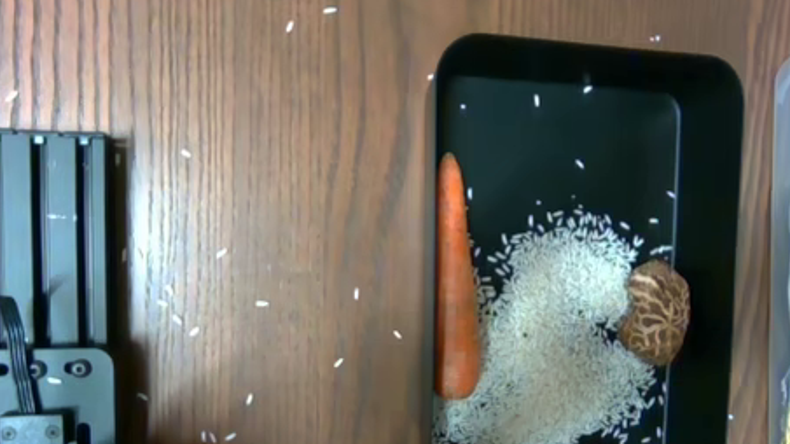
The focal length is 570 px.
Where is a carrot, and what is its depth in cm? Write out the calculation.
Position in the image: (458, 341)
Edge pixels: (457, 397), (459, 170)
Size in the image = √((459 − 457)² + (397 − 170)²) = 227 px
Actual size ≈ 12.6 cm
Depth = focal length × actual size ÷ size in the image = 570 × 12.6 ÷ 227 = 31.6 cm
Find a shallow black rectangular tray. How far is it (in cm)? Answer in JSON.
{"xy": [649, 126], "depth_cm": 35.1}
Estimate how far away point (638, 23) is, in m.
0.35
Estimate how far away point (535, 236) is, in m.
0.34
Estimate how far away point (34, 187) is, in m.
0.27
